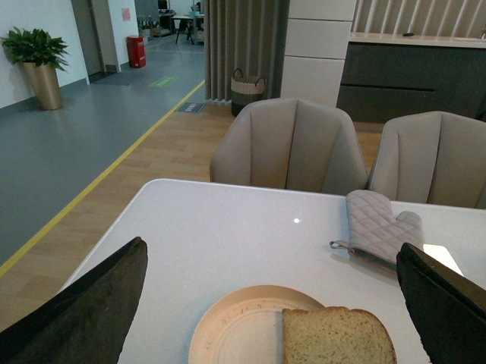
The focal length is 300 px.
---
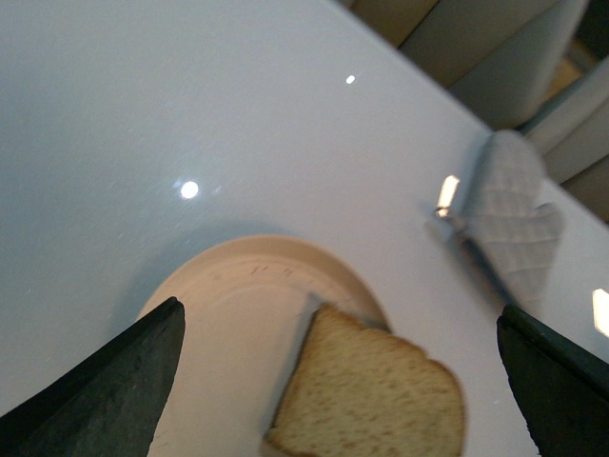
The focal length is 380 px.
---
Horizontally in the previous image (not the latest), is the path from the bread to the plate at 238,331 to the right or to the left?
left
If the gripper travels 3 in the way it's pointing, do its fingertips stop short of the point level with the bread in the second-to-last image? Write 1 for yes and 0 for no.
1
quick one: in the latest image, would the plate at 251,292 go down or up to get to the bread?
down
